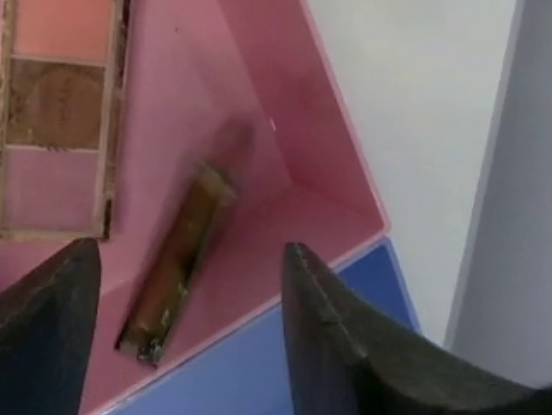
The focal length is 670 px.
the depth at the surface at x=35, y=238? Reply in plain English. In this image, the depth of the surface at x=35, y=238 is roughly 25.5 cm.
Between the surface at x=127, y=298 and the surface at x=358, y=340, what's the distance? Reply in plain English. The surface at x=127, y=298 and the surface at x=358, y=340 are 18.8 cm apart.
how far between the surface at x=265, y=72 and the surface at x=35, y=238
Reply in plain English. The Euclidean distance from the surface at x=265, y=72 to the surface at x=35, y=238 measures 11.1 cm.
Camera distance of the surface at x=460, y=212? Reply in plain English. Looking through the camera, the surface at x=460, y=212 is about 35.4 cm away.
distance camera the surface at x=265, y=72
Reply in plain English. Looking through the camera, the surface at x=265, y=72 is about 25.9 cm away.
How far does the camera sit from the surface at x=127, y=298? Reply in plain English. In this image, the depth of the surface at x=127, y=298 is roughly 26.6 cm.
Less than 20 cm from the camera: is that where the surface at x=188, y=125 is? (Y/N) N
